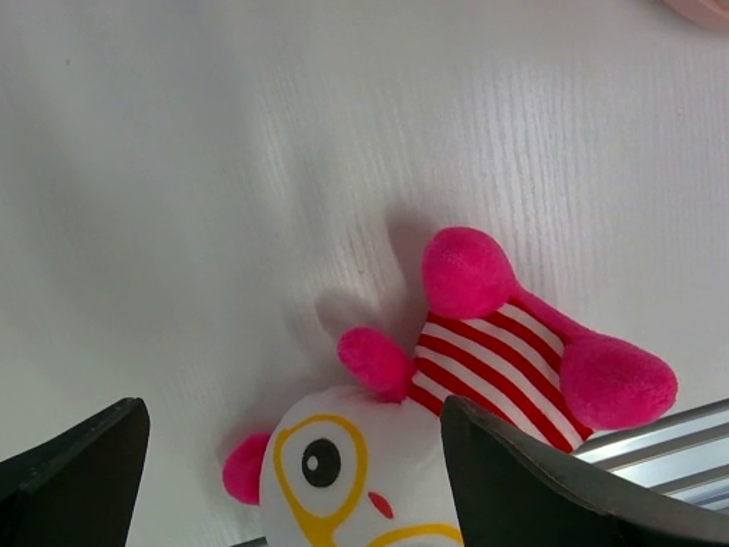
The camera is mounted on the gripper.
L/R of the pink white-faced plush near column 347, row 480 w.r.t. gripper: Right.
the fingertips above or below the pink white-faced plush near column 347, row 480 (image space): Above.
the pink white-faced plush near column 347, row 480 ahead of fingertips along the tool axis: 2.5 cm.
